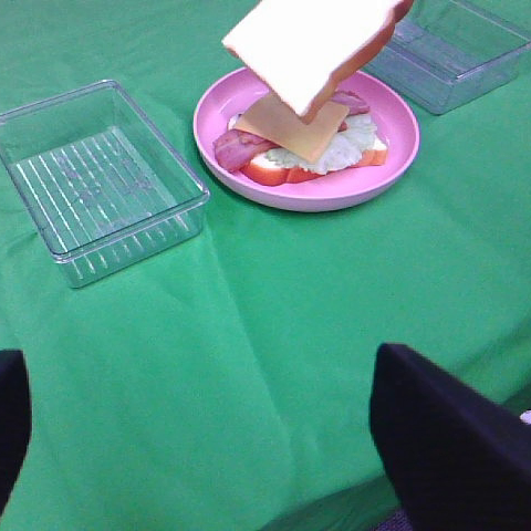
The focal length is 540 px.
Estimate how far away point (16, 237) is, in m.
0.473
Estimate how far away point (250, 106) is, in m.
0.573
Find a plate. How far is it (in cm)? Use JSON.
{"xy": [344, 188], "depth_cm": 49.8}
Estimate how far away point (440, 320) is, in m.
0.414
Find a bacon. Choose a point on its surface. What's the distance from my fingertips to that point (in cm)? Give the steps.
Where the fingertips would meet: at (197, 385), depth ≈ 12.1 cm
Bacon: at (238, 146), depth ≈ 50.8 cm
Ahead = object depth - fingertip depth = 50.8 - 12.1 = 38.7 cm
Right of the fingertips ≈ 3.8 cm
Down from the fingertips ≈ -12.0 cm
Distance = sqrt(ahead^2 + right^2 + down^2) = sqrt(38.7^2 + 3.8^2 + (-12.0)^2) = 40.7 cm
